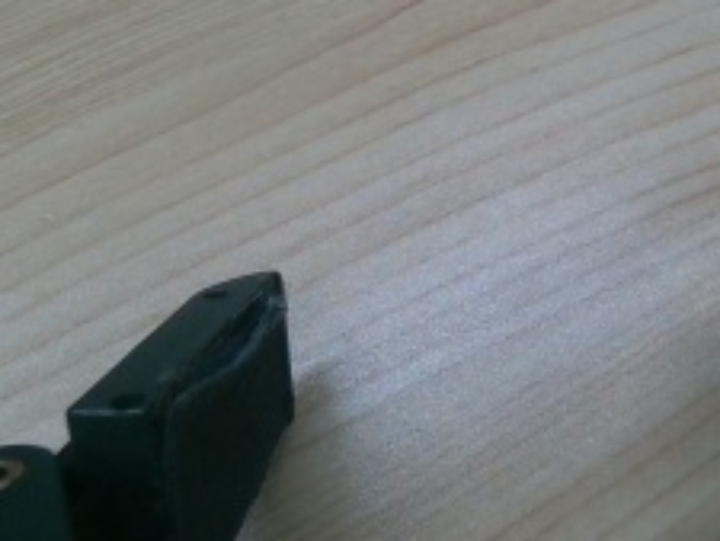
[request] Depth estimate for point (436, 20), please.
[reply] 0.146 m.
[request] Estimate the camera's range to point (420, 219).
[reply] 0.123 m.
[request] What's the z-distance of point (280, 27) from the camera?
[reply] 0.149 m.
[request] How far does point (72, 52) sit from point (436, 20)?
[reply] 0.074 m.
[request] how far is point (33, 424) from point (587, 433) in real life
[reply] 0.084 m.
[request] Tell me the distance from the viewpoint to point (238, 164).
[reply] 0.133 m.
